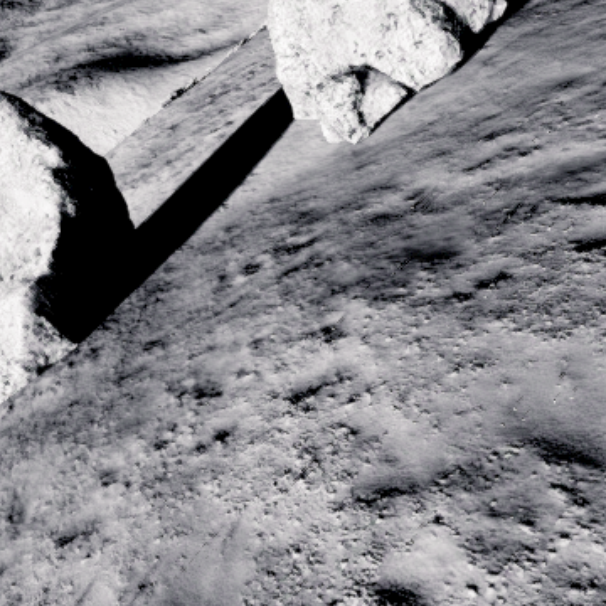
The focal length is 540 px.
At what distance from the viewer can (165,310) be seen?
44.8ft

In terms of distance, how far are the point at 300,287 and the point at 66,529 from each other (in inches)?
207

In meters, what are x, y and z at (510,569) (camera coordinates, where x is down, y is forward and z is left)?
(2.10, 3.84, -1.64)

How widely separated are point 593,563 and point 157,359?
9.39 m

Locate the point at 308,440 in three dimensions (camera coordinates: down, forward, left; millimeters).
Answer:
(1665, 6368, -91)

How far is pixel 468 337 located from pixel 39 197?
43.4 ft

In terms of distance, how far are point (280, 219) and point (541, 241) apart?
8061mm

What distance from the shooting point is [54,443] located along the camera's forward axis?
35.8ft

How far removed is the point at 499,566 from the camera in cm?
391

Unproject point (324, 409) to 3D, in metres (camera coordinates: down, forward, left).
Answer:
(1.35, 6.60, -0.28)

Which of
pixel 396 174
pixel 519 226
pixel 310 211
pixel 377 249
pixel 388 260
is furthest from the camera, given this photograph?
pixel 310 211

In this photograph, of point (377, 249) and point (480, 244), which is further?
point (377, 249)

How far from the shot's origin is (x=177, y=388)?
967cm

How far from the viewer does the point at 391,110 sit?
16.5 meters

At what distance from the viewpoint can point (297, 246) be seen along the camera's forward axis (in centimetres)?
1178

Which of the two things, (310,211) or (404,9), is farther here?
(404,9)

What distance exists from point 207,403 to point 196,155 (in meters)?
22.8

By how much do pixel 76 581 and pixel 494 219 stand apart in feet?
24.9

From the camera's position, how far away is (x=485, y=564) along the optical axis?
13.0 ft

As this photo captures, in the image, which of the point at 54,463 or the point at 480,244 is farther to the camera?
the point at 54,463

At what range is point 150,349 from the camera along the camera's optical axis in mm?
12172

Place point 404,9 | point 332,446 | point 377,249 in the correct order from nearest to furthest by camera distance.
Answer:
point 332,446
point 377,249
point 404,9

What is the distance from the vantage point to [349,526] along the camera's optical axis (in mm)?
5076
